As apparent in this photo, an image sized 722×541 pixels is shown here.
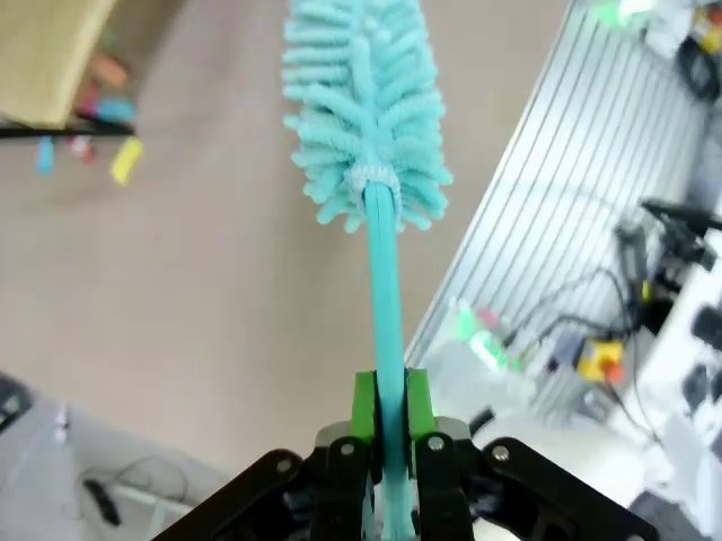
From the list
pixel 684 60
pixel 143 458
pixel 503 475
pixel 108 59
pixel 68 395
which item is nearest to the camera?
pixel 503 475

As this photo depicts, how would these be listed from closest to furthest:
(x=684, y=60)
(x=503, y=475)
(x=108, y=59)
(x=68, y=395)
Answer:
(x=503, y=475) → (x=108, y=59) → (x=68, y=395) → (x=684, y=60)

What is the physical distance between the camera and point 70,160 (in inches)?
14.55

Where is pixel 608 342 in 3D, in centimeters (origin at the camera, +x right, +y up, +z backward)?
(47.3, -12.6, -70.3)

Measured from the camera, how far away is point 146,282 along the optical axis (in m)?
0.429

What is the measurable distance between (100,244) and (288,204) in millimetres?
230

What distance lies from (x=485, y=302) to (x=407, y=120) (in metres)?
0.561

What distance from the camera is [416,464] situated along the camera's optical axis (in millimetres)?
97

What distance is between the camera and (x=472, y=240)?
2.066 ft

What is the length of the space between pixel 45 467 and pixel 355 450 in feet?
7.663

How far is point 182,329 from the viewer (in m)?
0.455

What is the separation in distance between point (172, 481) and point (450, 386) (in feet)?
5.255

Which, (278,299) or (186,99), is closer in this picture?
(186,99)

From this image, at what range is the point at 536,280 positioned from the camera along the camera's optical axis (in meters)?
0.669

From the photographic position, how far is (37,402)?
1.352 m

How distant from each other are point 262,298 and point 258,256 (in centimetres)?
4.9

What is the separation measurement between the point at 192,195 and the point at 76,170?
0.501ft

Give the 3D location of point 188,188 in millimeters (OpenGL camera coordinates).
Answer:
(-193, 96, -407)

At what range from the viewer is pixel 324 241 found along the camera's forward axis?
1.478 feet

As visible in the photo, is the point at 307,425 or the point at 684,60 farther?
the point at 684,60

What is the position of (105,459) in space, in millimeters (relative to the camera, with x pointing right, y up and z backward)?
(-1213, -839, -1490)

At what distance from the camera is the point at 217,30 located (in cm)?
35.9

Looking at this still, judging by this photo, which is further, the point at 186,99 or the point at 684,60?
the point at 684,60
